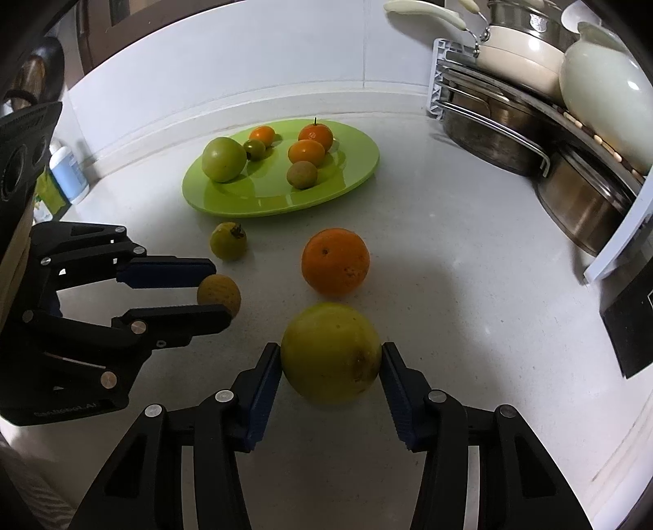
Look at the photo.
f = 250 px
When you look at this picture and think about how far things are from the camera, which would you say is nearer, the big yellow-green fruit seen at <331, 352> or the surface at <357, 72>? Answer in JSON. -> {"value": "big yellow-green fruit seen at <331, 352>"}
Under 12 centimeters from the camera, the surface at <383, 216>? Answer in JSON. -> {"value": false}
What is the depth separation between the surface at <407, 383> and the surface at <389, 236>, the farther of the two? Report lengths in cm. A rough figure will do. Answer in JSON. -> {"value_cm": 11}
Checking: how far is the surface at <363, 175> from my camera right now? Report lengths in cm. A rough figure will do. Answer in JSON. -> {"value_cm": 21}
